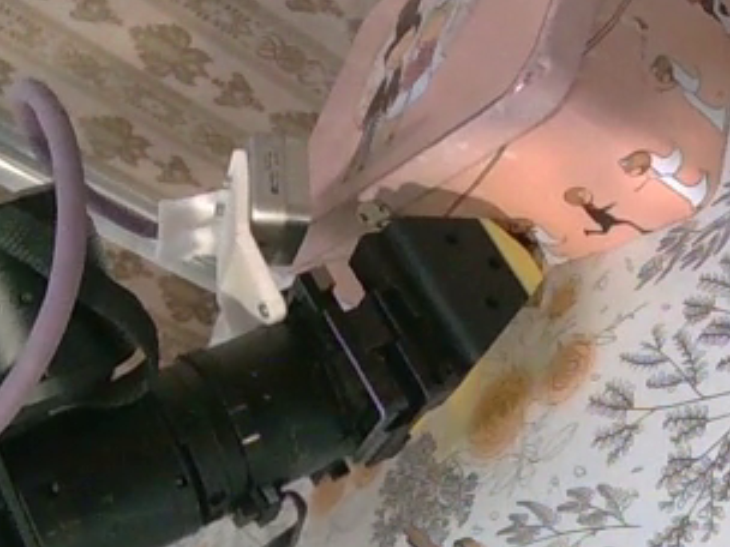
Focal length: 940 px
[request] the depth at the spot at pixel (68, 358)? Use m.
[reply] 0.282m
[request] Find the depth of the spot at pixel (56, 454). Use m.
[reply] 0.289m
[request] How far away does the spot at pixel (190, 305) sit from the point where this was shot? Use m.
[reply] 1.014m
